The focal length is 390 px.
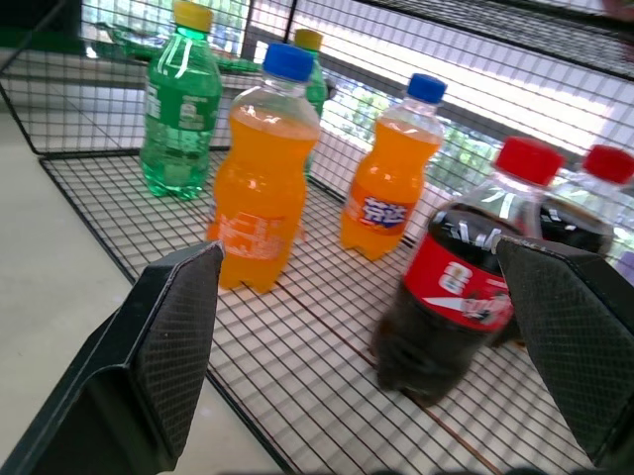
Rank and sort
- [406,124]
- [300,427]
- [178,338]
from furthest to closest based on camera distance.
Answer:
[406,124]
[300,427]
[178,338]

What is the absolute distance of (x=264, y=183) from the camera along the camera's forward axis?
9.47 inches

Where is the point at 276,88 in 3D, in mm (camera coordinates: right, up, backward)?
(-21, 88, -231)

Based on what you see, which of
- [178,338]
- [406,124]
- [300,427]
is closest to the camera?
[178,338]

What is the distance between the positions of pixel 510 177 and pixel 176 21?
269 millimetres

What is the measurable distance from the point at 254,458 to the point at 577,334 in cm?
15.9

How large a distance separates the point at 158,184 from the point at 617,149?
14.13 inches

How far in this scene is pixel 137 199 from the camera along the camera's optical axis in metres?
0.34

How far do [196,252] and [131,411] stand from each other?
0.118 feet

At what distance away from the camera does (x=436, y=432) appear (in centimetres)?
22.4

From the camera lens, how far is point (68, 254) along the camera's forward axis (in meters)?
0.26

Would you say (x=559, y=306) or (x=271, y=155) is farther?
(x=271, y=155)

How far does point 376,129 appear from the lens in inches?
12.94

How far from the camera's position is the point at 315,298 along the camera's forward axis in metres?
0.30

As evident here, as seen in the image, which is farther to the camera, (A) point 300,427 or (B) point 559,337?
(A) point 300,427

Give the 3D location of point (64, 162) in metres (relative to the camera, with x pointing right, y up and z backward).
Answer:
(-0.232, 0.069, -0.361)

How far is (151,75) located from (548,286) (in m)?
0.33

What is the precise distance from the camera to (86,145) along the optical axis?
1.315ft

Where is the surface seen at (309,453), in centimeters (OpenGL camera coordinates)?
(-0.1, -10.8, -19.1)

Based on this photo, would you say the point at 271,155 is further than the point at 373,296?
No

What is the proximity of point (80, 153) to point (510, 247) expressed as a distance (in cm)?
40.4

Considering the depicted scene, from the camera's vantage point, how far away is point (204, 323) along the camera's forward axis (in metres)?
0.09

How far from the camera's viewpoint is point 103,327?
0.212 ft
